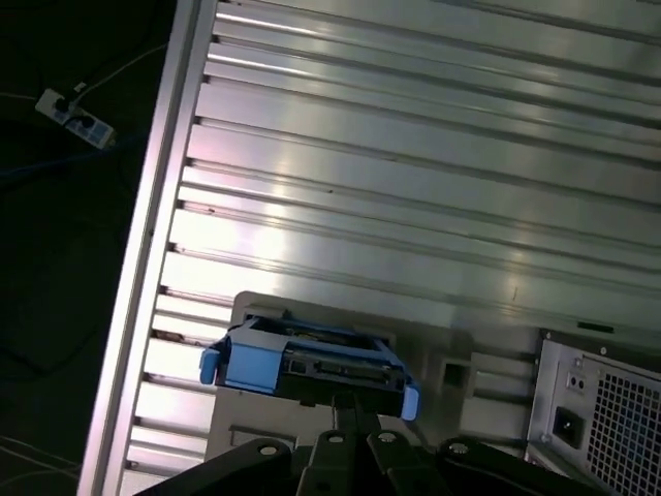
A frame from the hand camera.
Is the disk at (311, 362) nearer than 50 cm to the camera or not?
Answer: yep
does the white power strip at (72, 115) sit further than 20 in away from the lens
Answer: yep
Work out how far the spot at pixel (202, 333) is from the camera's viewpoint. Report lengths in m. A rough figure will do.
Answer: 0.37
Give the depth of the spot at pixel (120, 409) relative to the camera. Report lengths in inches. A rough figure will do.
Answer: 14
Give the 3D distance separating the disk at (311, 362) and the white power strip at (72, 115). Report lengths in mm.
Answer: 1282
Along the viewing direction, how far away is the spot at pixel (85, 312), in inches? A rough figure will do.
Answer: 46
